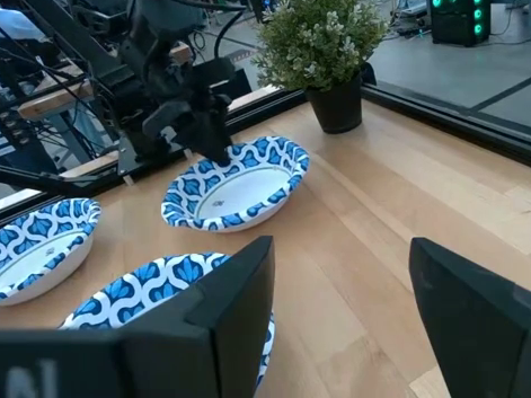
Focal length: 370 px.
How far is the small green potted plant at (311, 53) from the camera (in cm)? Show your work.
Real span ≈ 13.4 cm
Opposite edges: (261, 40), (361, 67)
Span in the image = √((361 − 261)² + (67 − 40)²) = 104 px
Distance from the camera = focal length × real span ÷ span in the image = 370 × 13.4 ÷ 104 = 47.7 cm
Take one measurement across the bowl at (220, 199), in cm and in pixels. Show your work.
Real span ≈ 17.6 cm
Opposite edges: (167, 222), (306, 155)
Span in the image = √((306 − 167)² + (222 − 155)²) = 154 px
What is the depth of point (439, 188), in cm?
38.9
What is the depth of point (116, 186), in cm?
62.7
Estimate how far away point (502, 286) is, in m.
0.074
